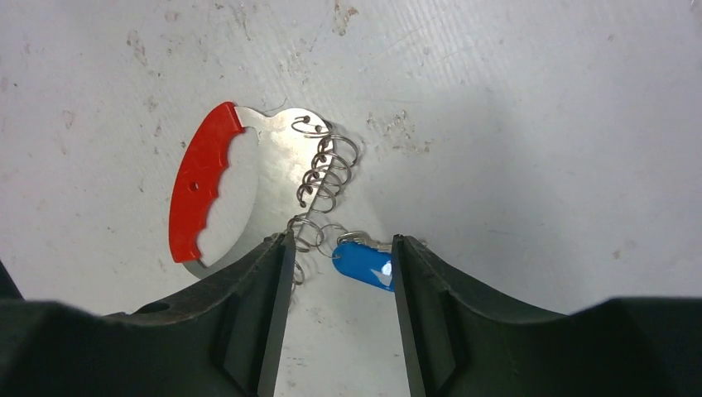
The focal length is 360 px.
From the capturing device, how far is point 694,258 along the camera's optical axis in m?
0.171

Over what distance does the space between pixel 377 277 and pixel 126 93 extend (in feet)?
0.658

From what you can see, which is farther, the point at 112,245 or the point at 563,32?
the point at 112,245

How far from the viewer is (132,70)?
0.228 meters

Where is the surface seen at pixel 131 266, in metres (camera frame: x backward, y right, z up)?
(-0.268, -0.163, -0.052)

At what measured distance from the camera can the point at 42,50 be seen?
9.56 inches

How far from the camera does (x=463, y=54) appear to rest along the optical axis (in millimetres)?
177

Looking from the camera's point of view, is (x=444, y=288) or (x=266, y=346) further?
(x=266, y=346)

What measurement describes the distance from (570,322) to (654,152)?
17.6 centimetres

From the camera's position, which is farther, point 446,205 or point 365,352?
point 365,352

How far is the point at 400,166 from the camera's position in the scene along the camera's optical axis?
19.8 centimetres

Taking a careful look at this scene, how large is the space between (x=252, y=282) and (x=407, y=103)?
13.2 centimetres

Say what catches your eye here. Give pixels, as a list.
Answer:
- red arc-shaped band (199, 193)

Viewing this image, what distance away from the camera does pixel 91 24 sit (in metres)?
0.228

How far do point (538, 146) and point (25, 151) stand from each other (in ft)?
1.154

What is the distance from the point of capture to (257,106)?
0.695 feet

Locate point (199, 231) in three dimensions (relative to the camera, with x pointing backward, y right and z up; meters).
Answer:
(-0.243, -0.101, -0.023)

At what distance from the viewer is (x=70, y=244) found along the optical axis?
0.915 ft
